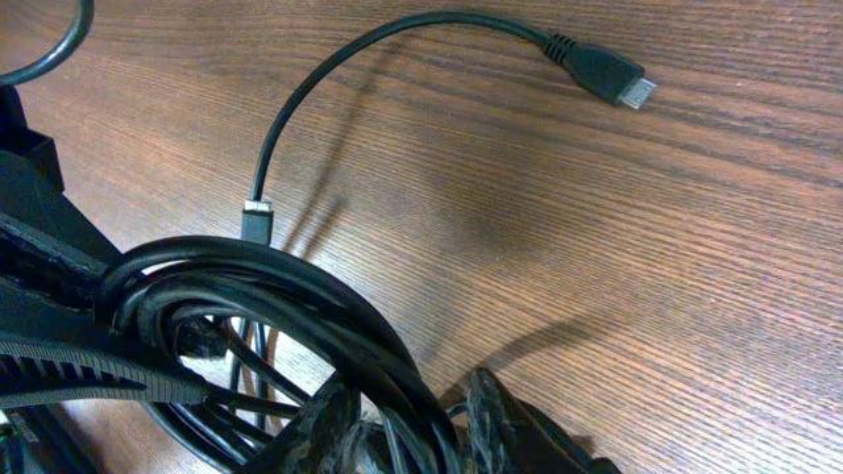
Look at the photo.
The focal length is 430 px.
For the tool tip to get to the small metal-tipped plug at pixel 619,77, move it 7.5 cm to the right, 5.9 cm up and 9.8 cm forward.
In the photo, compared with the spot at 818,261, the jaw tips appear lower.
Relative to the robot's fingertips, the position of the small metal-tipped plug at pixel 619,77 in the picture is higher.
